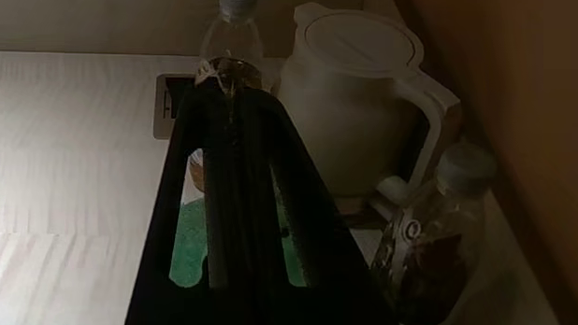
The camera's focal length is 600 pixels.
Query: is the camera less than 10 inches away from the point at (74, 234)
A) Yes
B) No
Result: B
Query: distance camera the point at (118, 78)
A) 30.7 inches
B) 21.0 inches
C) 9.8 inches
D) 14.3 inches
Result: A
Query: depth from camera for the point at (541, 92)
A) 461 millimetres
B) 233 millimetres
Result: A
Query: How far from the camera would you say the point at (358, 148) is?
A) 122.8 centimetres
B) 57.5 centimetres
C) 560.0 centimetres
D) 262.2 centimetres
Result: B
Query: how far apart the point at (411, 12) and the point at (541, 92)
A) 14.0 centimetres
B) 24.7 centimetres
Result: B
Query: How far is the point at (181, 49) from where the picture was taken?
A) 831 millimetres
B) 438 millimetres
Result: A
